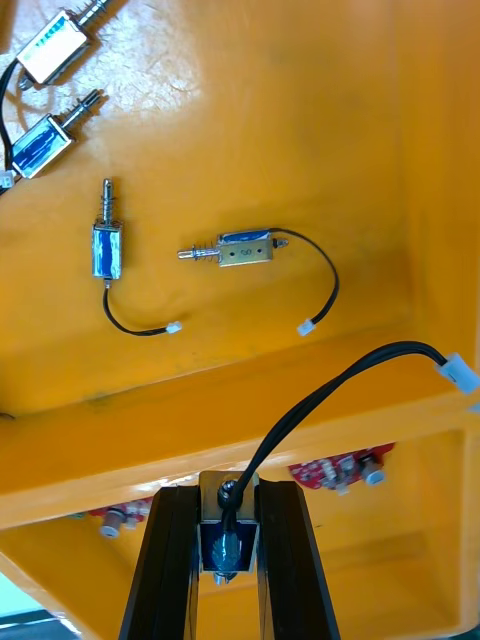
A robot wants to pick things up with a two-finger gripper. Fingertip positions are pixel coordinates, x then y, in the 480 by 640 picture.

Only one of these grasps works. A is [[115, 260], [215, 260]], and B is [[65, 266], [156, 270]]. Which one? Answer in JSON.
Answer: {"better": "B", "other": "finger_hits_object"}

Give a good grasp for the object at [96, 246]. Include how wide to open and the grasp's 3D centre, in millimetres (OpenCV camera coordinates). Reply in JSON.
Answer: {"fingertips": [[75, 223], [144, 231]], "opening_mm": 37, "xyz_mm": [-66, -46, 217]}

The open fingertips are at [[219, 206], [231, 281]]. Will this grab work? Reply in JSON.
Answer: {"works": true}

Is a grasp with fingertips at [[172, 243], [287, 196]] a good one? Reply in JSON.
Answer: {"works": false, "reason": "slips"}

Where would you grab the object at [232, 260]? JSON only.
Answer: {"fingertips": [[226, 212], [235, 275]]}

